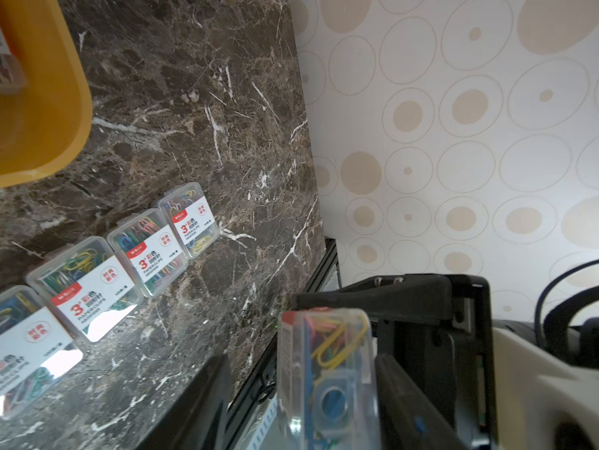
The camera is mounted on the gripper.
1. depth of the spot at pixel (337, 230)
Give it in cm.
74.1 centimeters.
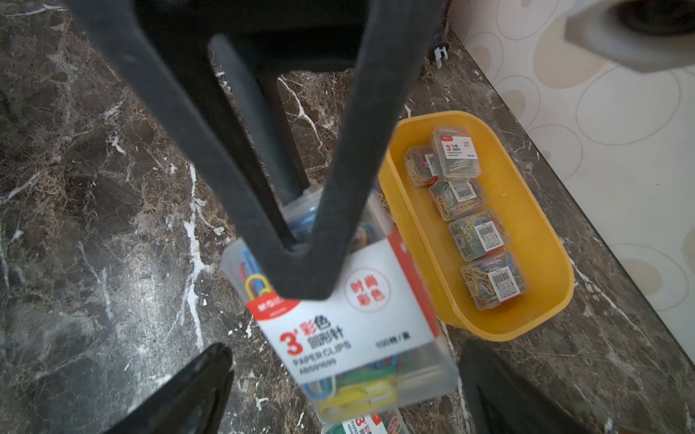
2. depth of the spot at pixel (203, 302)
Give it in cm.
24.5 centimeters.
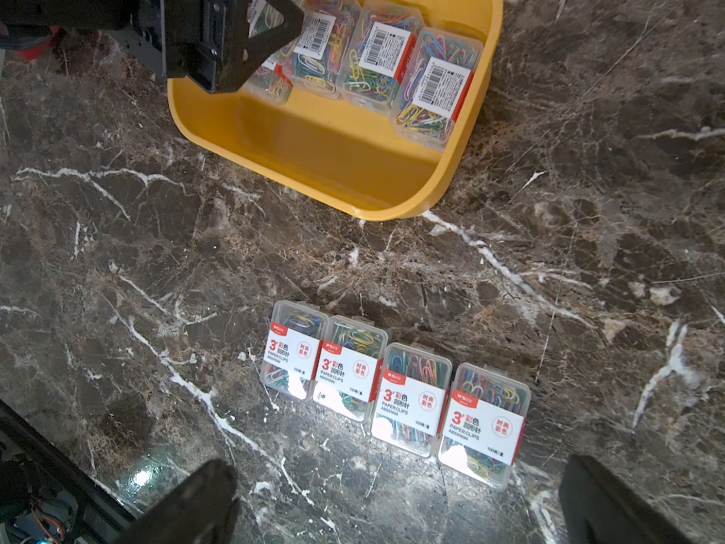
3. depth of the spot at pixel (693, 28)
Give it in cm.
20.1 centimeters.
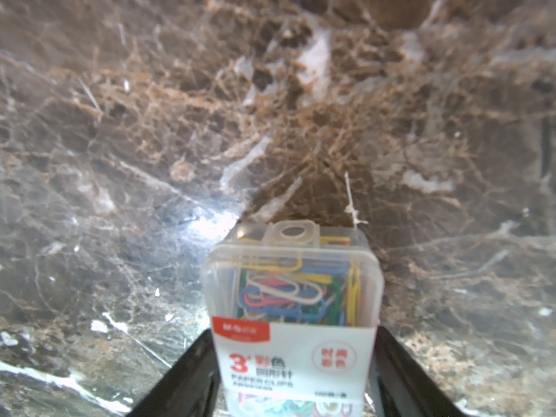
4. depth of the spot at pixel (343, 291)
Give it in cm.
6.2 centimeters.
